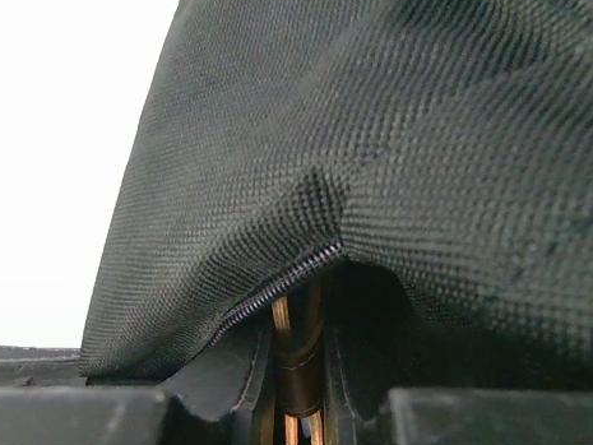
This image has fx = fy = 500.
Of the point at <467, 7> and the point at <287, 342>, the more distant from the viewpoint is the point at <287, 342>.
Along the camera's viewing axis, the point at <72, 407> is 33mm out.
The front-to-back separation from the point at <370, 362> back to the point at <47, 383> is 30mm.
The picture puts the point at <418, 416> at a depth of 35mm.
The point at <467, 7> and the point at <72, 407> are 72mm apart.
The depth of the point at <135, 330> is 106mm.
